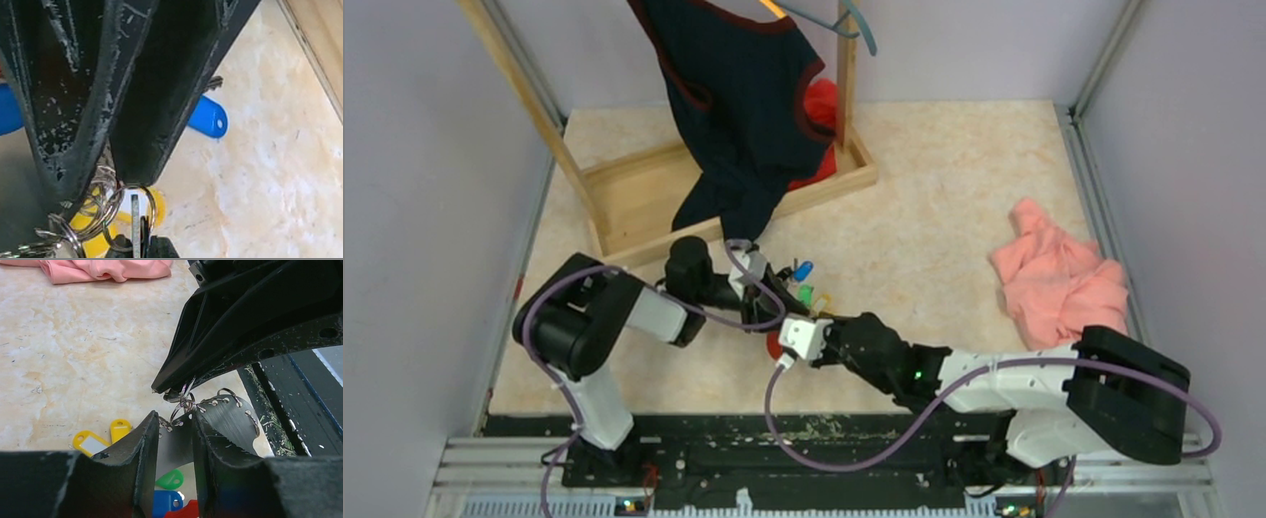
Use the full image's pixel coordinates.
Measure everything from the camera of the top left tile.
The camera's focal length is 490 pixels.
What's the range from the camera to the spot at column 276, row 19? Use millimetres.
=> 369 millimetres
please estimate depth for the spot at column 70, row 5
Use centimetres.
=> 10.9 centimetres
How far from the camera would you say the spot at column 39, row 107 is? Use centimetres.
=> 12.1 centimetres
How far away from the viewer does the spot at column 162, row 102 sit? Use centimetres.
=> 13.5 centimetres
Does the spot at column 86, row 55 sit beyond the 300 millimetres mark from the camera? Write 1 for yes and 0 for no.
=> 0
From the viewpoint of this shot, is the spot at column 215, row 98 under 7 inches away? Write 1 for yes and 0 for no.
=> 0
